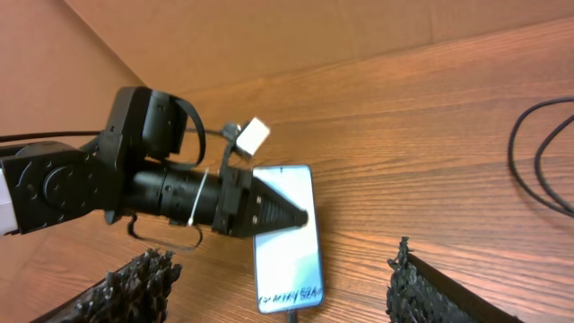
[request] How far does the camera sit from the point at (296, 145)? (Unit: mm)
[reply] Roughly 531 mm from the viewpoint.
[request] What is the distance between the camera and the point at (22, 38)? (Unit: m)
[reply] The depth is 0.729 m.
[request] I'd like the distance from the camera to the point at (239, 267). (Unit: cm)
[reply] Around 43.3 cm.
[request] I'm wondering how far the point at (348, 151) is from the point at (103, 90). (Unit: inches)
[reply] Estimated: 31.7 in.
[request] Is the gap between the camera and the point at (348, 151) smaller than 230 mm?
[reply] No.
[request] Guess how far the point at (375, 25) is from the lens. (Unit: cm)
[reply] Around 53.7 cm.
